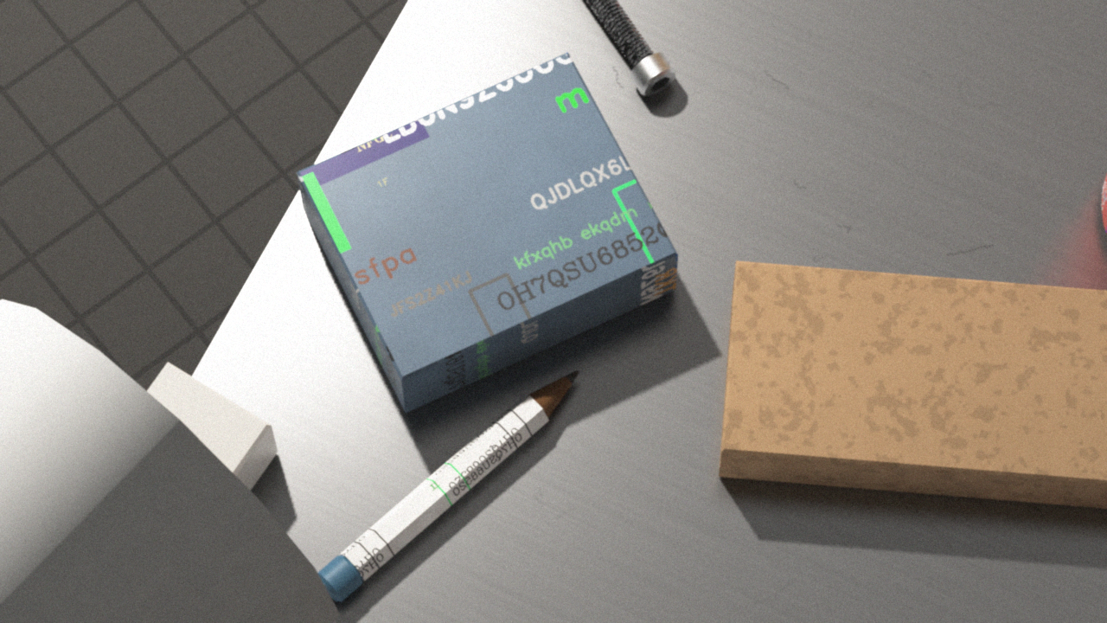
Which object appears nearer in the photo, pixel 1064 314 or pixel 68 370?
pixel 68 370

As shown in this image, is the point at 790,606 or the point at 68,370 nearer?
the point at 68,370

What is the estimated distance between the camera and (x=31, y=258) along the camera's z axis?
1.012 meters

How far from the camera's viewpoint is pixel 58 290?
3.309 ft

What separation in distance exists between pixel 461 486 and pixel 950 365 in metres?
0.142

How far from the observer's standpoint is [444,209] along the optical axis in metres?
0.986

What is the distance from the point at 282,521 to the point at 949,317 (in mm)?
198

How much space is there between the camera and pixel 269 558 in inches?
23.09

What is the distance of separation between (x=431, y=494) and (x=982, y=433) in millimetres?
155

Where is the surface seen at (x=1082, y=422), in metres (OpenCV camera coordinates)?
(0.148, 0.031, 0.967)

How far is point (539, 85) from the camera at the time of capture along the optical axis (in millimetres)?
1001

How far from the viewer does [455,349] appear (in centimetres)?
97.1

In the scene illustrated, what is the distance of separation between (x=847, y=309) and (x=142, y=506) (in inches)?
17.06

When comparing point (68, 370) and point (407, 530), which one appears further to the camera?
point (407, 530)

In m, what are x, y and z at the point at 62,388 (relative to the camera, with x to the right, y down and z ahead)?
(-0.082, 0.013, 0.581)

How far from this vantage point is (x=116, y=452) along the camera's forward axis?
22.70 inches

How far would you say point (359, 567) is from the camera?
96.6 cm
